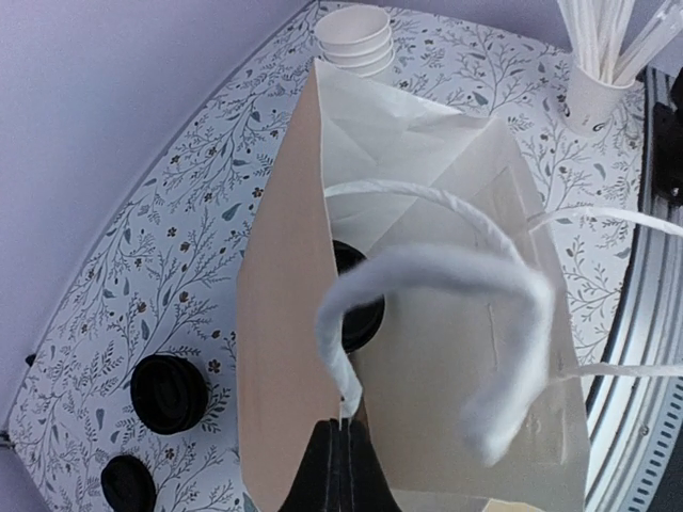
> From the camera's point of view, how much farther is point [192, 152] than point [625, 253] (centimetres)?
21.5 centimeters
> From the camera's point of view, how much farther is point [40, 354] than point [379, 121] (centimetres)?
29.0 centimeters
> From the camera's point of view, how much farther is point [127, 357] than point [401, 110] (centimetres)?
25.9 centimeters
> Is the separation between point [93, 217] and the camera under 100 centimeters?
Yep
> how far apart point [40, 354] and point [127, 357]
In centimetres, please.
23.2 centimeters
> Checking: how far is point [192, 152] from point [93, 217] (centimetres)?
20.7 centimeters
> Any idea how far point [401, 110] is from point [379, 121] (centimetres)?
1.3 centimeters
